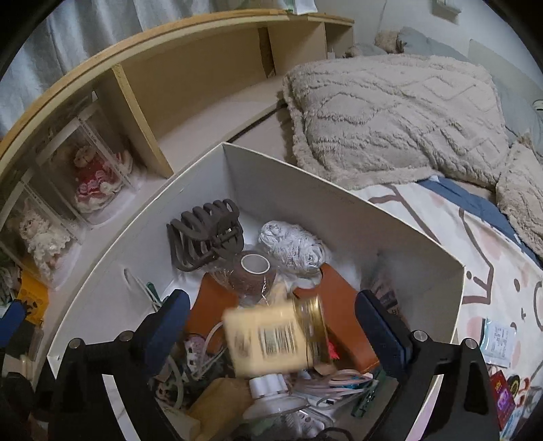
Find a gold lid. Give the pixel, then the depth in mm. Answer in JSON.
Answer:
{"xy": [315, 332], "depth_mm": 137}

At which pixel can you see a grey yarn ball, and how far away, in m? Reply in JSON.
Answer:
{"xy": [292, 247], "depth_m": 0.217}

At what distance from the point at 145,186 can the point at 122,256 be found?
0.27m

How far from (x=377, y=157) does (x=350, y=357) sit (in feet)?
0.96

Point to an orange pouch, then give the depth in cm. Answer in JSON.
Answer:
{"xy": [342, 305], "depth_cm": 17.0}

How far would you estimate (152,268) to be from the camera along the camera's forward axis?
192 mm

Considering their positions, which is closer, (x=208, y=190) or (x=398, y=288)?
(x=398, y=288)

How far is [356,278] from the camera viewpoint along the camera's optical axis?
0.20 metres

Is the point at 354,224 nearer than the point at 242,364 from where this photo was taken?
No

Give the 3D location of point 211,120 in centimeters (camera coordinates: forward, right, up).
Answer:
(49.6, -16.9, 31.1)

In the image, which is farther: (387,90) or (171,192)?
(387,90)

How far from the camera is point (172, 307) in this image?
3.53 inches

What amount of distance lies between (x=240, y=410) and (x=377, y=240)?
0.608 ft

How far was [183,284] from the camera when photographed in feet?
0.76

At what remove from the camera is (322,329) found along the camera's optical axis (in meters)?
0.14

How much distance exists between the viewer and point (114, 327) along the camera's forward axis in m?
0.17

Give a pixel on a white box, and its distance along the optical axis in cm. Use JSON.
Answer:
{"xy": [339, 217], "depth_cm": 18.3}

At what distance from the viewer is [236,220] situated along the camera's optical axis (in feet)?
0.70

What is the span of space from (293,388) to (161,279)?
0.18 meters

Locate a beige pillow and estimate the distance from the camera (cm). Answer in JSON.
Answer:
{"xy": [390, 118], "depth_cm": 28.2}

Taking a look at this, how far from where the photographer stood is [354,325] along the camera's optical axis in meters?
0.15

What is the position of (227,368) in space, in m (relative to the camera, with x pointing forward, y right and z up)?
(0.146, -0.038, -0.113)

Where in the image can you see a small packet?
[498,342]
